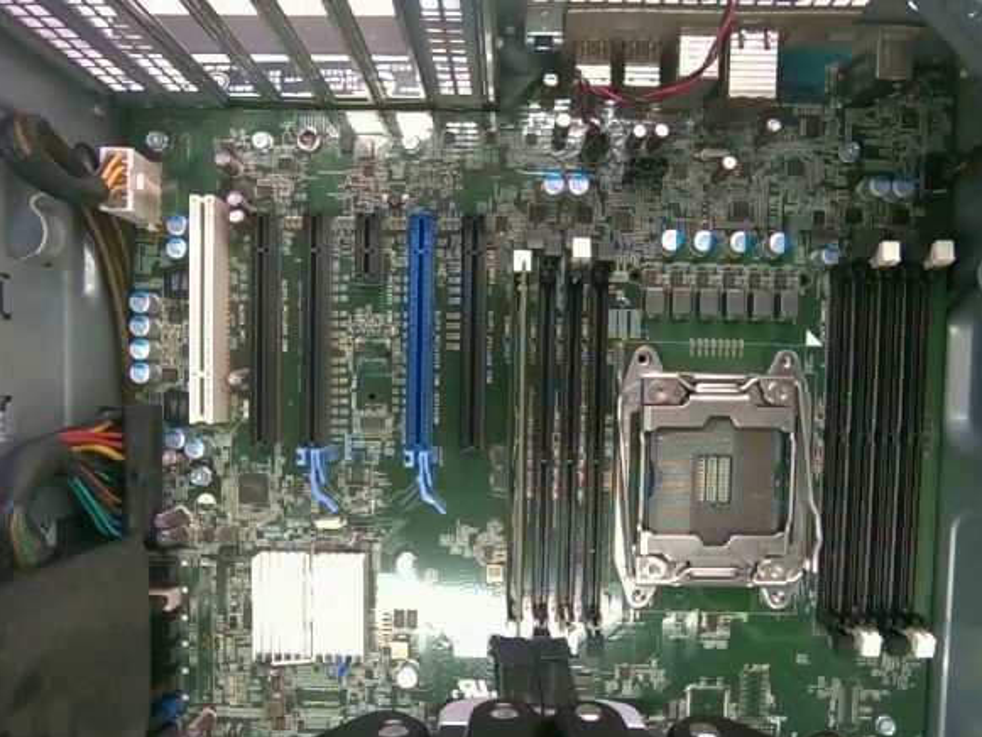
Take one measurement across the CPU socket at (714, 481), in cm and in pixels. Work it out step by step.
Actual size ≈ 8.2 cm
Opposite edges: (713, 583), (716, 373)
Size in pixels = √((716 − 713)² + (583 − 373)²) = 210 px
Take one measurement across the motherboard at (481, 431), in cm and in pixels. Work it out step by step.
Actual size ≈ 30.2 cm
Opposite edges: (168, 434), (937, 427)
Size in pixels = √((937 − 168)² + (434 − 427)²) = 769 px
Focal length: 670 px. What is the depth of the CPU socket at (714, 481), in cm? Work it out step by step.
Depth = focal length × actual size / size in pixels = 670 × 8.2 / 210 = 26.2 cm
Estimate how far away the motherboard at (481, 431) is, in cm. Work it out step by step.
Depth = focal length × actual size / size in pixels = 670 × 30.2 / 769 = 26.3 cm
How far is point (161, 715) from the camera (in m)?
0.260
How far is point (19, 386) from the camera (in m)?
0.214
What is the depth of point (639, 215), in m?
0.260
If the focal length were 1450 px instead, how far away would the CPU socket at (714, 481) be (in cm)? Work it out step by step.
Depth = focal length × actual size / size in pixels = 1450 × 8.2 / 210 = 56.6 cm
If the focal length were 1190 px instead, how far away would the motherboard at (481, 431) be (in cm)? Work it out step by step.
Depth = focal length × actual size / size in pixels = 1190 × 30.2 / 769 = 46.7 cm
